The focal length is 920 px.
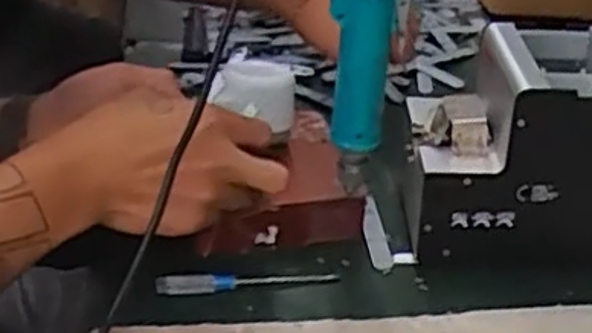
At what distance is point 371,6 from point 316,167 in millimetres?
190

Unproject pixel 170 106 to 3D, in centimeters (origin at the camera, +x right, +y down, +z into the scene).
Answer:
(-8.0, -3.8, 58.9)

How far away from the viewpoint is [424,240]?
0.658 m

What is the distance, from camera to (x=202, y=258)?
26.32 inches

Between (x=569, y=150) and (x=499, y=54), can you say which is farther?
(x=499, y=54)

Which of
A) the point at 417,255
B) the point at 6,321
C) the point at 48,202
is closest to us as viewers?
the point at 48,202

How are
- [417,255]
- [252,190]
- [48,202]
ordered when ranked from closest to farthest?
[48,202], [252,190], [417,255]

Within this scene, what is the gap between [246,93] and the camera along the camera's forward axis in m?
0.673

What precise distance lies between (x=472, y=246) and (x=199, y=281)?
0.645 feet

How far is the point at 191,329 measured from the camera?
59.6 centimetres

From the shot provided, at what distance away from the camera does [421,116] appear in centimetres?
70.9

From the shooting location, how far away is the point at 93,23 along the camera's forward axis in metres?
1.272

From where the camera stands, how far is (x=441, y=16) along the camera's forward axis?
3.564ft

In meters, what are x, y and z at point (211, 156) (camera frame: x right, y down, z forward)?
(-0.053, -0.006, 0.584)

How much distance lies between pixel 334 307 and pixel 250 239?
8.6 centimetres

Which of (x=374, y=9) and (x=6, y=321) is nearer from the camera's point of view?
(x=374, y=9)

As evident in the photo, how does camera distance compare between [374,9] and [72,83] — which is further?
[72,83]

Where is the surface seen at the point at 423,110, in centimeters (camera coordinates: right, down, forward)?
(10.0, -4.4, 72.1)

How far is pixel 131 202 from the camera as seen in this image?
56.7cm

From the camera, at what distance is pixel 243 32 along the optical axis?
1.041m

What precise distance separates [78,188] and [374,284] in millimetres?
220

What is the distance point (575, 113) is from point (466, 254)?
0.424 ft

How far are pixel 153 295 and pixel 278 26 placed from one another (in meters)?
0.508
